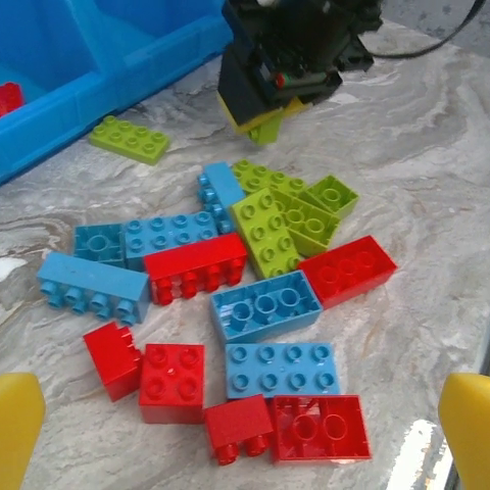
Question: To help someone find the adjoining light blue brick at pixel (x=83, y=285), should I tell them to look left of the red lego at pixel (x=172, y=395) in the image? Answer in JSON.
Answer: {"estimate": "yes"}

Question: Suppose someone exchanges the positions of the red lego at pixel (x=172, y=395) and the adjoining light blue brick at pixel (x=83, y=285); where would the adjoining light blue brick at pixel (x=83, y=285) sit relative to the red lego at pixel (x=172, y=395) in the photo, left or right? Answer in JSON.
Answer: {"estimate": "right"}

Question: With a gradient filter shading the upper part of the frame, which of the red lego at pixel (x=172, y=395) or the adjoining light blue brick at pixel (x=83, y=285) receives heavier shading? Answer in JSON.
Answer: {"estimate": "the adjoining light blue brick"}

